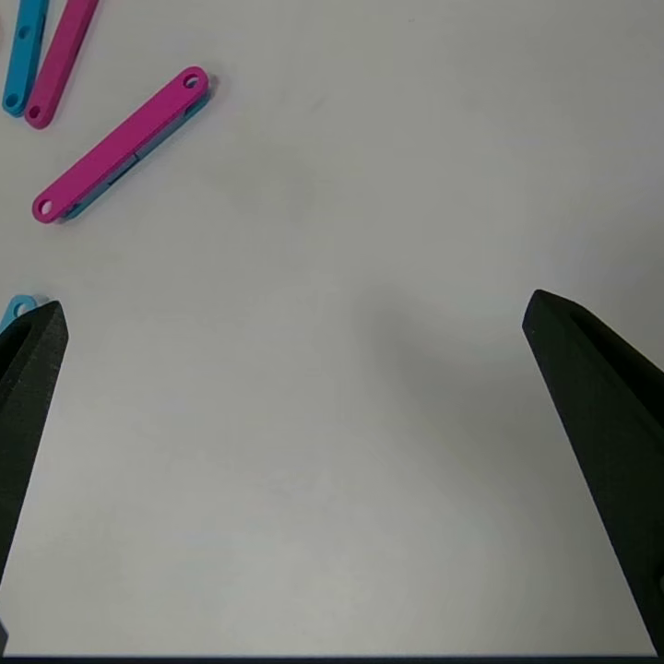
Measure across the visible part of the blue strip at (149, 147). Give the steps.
Physical span ≈ 11.4 cm
Edges: (65, 219), (210, 95)
Span in the image = √((210 - 65)² + (219 - 95)²) = 191 px
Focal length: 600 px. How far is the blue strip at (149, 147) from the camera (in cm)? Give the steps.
Distance from the camera = focal length · physical span / span in the image = 600 · 11.4 / 191 = 35.8 cm
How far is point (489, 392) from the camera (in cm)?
26.9
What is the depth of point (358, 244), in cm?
30.3
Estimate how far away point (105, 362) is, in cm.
33.6
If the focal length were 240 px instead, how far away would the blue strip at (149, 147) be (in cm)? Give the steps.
Distance from the camera = focal length · physical span / span in the image = 240 · 11.4 / 191 = 14.3 cm
